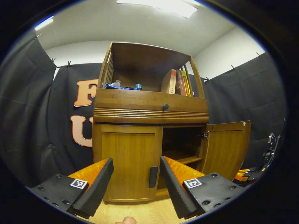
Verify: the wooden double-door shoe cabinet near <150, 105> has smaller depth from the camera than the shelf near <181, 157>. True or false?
true

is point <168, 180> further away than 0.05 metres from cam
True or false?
true

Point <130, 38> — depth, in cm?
172.0 centimetres

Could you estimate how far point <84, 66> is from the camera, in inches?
34.6 inches

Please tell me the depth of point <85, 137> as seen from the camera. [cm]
72.8 centimetres

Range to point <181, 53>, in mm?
629 millimetres

